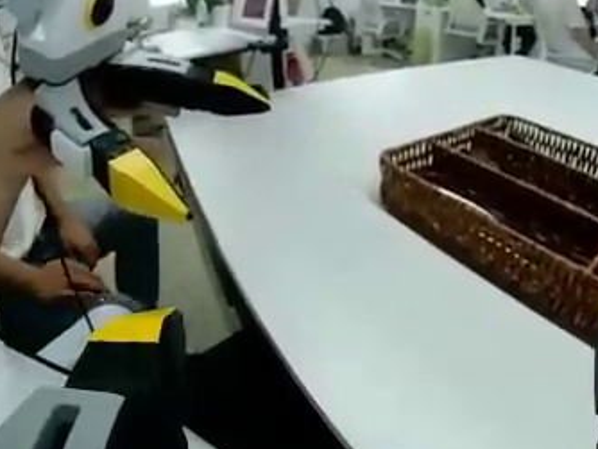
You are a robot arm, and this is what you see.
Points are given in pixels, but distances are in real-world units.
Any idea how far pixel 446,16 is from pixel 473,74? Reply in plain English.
Going straight from pixel 446,16 to pixel 473,74 covers 293.9 centimetres.

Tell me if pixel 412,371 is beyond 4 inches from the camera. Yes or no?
Yes.

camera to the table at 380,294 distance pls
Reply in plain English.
The table at 380,294 is at a depth of 30.5 centimetres.

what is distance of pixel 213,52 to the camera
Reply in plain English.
The camera is separated from pixel 213,52 by 80.2 centimetres.

